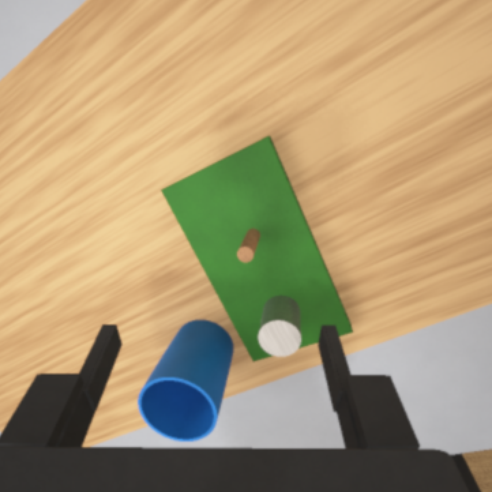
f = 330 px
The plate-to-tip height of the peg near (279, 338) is 2.8cm.
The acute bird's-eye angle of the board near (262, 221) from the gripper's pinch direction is 64 degrees.
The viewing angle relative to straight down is 21 degrees.
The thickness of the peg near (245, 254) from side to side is 0.8cm.
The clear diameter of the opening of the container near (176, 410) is 4.2cm.
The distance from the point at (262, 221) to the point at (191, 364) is 9.0cm.
